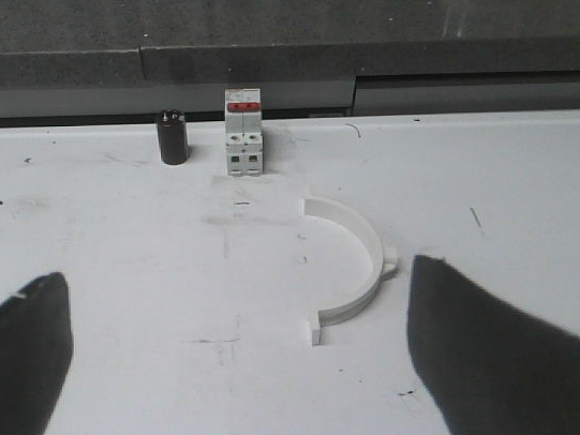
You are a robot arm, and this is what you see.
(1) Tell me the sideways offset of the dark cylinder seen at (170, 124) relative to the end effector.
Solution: Left: 67 mm
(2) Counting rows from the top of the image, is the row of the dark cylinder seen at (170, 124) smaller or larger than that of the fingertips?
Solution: Smaller
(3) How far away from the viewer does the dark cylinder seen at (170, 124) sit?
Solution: About 511 mm
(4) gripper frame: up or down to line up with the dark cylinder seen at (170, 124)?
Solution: Down
